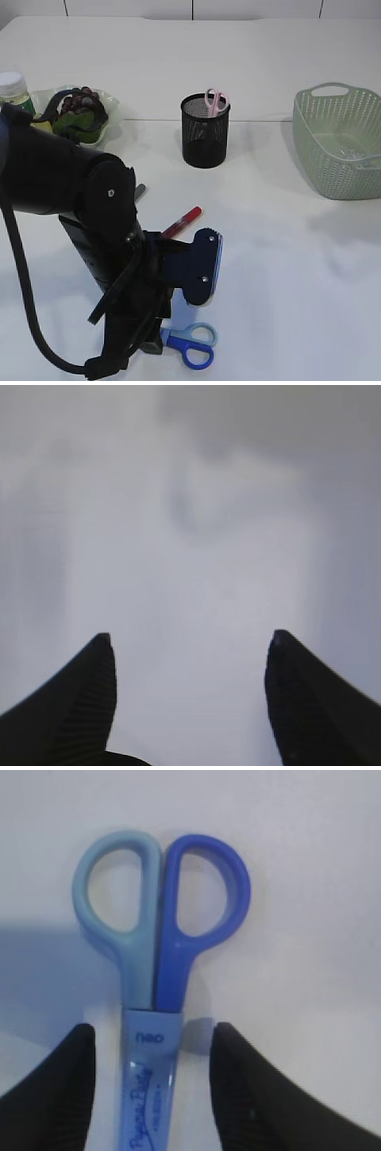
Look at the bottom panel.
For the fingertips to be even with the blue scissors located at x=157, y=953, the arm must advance 0.014 meters.
